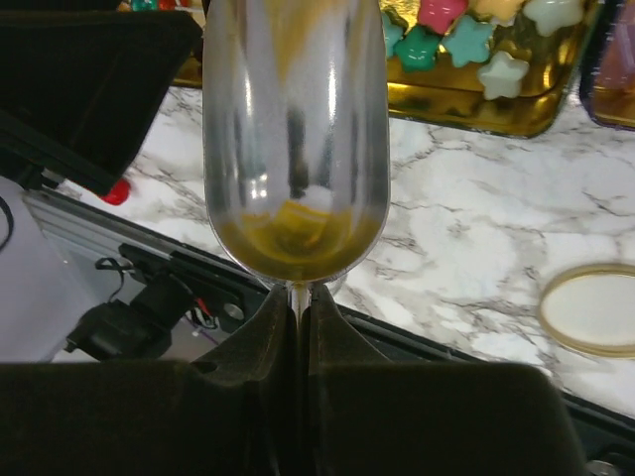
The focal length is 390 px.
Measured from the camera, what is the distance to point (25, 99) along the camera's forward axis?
13.5cm

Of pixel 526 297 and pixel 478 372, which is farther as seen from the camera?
pixel 526 297

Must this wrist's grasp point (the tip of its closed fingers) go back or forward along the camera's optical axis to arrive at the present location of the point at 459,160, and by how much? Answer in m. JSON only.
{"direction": "forward", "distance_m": 0.101}

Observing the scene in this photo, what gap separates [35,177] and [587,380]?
1.335 feet

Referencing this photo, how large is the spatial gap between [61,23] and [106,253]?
1.659 ft

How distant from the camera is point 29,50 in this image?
131mm

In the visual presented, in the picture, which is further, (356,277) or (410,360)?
(410,360)

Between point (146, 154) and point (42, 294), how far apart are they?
451mm

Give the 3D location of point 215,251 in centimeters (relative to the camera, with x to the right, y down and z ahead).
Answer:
(-12.0, 1.3, 44.7)

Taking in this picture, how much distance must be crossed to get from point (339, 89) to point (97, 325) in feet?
1.375

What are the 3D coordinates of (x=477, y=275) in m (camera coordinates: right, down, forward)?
(0.123, 0.027, 0.304)

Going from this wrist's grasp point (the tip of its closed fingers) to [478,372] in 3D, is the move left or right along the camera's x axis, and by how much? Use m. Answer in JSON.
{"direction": "right", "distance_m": 0.020}

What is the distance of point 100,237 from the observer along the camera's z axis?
55.3cm

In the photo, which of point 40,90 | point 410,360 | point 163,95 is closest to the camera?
point 40,90

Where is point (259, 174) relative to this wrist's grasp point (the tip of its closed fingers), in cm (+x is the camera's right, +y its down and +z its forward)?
(-1.1, -3.9, -3.6)

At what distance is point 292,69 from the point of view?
0.108 m

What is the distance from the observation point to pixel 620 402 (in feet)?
1.063

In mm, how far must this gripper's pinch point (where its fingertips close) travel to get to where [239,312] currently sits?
376

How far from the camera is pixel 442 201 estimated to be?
276mm

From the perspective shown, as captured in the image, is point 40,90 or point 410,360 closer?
point 40,90

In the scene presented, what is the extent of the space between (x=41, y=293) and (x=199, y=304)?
345 mm

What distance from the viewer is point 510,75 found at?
0.622 ft

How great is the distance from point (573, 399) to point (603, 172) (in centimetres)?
23.3

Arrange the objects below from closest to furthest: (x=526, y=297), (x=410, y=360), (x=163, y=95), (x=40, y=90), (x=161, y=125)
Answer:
1. (x=40, y=90)
2. (x=163, y=95)
3. (x=526, y=297)
4. (x=161, y=125)
5. (x=410, y=360)

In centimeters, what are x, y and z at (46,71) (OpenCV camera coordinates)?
(-9.7, -6.0, 13.6)

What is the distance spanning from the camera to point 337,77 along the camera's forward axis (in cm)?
11.0

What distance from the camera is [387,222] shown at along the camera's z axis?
30.9 cm
